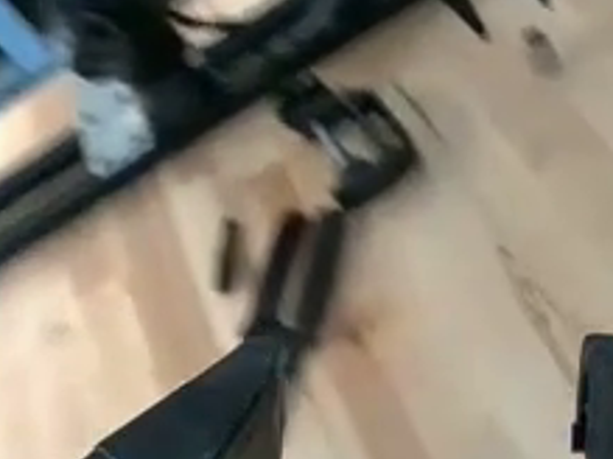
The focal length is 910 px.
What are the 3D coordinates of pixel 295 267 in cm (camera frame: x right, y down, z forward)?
(-0.6, 2.3, 56.7)

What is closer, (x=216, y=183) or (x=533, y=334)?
(x=533, y=334)

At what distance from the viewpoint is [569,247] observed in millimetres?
494

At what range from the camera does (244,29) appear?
0.68 meters

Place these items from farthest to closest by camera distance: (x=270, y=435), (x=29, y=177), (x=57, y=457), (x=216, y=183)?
(x=29, y=177) → (x=216, y=183) → (x=57, y=457) → (x=270, y=435)

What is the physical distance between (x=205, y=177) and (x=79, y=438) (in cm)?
19.7

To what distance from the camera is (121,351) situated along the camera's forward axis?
1.961 ft

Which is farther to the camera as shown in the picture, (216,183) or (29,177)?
(29,177)

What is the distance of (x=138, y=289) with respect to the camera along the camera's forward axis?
622mm

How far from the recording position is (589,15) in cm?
57.6

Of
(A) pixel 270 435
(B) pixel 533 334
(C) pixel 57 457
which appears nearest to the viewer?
(A) pixel 270 435

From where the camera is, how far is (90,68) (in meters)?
0.64

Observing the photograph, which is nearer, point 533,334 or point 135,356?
point 533,334

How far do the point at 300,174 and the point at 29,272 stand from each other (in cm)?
22.2

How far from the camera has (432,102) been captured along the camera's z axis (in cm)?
59.8

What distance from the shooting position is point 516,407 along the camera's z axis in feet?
1.50

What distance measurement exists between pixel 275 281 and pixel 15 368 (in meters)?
0.20

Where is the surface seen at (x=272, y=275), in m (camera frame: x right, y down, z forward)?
(-0.020, 0.028, 0.564)

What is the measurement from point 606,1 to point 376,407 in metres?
0.30

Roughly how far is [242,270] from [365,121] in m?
0.12

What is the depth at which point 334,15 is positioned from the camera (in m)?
0.64

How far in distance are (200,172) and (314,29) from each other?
5.16 inches

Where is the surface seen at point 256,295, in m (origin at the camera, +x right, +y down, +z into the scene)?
(-0.030, 0.040, 0.561)
